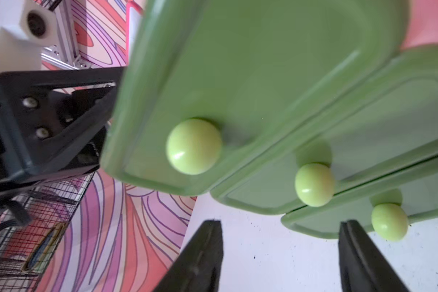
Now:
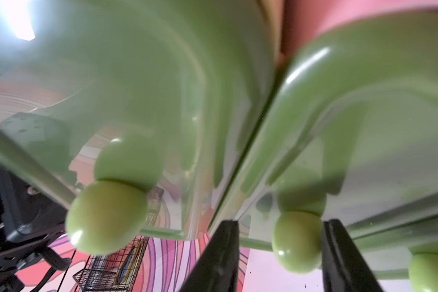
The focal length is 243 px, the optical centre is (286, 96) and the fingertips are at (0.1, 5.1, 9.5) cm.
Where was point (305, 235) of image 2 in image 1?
[322, 179]
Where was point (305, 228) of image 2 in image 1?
[321, 174]
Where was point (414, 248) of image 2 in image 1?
[374, 198]
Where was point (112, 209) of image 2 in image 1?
[205, 139]
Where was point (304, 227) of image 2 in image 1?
[321, 173]
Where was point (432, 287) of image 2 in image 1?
[388, 223]
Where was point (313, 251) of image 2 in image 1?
[327, 190]
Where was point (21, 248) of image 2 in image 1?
[3, 193]
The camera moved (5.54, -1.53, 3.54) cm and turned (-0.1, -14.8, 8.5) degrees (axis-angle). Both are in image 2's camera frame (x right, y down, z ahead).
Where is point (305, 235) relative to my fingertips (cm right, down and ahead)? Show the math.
Match in image 1: (322, 179)
Lens distortion: small
With the camera's turn undone = (322, 179) rotated by (0.1, 14.8, -8.5) degrees = (403, 174)
Shift in x = 403 - 305 = 98 px
Pixels from centre = 403 - 286 = 117 px
Depth = (focal length * move right - pixels from centre * move ahead) / shift = (243 * 5.54 - 117 * 3.54) / 98 = (1346.22 - 414.18) / 98 = 932.04 / 98 = 9.5 cm
Right of the camera ≈ 0.8 cm
Down from the camera ≈ 5.1 cm
Offset = (right, down, depth) - fingertips = (0.8, 5.1, 9.5) - (0.1, 5.1, 9.5) = (0.7, 0.0, 0.0) cm
Would the fingertips close on that exact spot? yes
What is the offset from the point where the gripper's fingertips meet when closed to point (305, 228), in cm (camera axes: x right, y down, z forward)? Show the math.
Match in image 1: (321, 174)
Lens distortion: small
With the camera's turn undone = (321, 174) rotated by (0.1, 14.8, -8.5) degrees = (401, 168)
Shift in x = 401 - 305 = 96 px
Pixels from centre = 401 - 286 = 115 px
Depth = (focal length * move right - pixels from centre * move ahead) / shift = (243 * 5.54 - 115 * 3.54) / 96 = (1346.22 - 407.1) / 96 = 939.12 / 96 = 9.8 cm
Right of the camera ≈ 0.8 cm
Down from the camera ≈ 5.0 cm
Offset = (right, down, depth) - fingertips = (0.8, 5.0, 9.8) - (0.1, 5.1, 9.5) = (0.7, -0.1, 0.3) cm
Would the fingertips close on that exact spot? yes
